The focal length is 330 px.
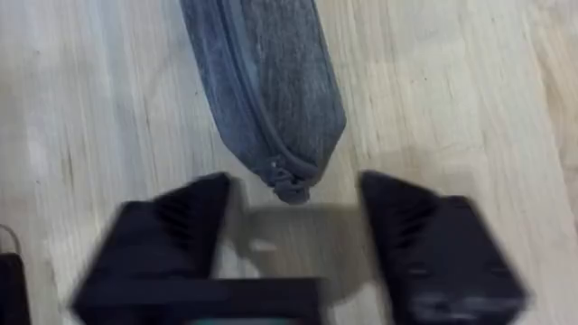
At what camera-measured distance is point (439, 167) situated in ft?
0.733

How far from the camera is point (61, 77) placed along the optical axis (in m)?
0.242

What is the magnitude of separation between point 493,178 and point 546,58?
89 mm

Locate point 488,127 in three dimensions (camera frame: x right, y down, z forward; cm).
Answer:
(13.2, -2.0, 22.3)

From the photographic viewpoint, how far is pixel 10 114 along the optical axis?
0.243 meters

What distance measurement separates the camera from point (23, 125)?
242 mm

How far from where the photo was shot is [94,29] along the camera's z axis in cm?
24.2

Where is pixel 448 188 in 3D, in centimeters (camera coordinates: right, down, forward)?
(10.5, 2.1, 22.3)

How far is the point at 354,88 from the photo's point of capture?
229 mm

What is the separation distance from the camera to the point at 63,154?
0.785ft

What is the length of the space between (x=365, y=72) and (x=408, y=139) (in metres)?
0.055

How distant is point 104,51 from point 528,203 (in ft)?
1.033

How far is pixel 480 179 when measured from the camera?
0.222 metres

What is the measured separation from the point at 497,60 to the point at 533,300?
6.37 inches

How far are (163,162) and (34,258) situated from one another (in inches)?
4.56

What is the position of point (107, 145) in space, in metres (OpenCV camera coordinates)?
(-0.134, -0.009, 0.238)

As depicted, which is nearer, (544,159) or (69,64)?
(544,159)

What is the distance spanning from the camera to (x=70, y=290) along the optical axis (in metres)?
0.234

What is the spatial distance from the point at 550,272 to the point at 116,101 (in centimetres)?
31.9
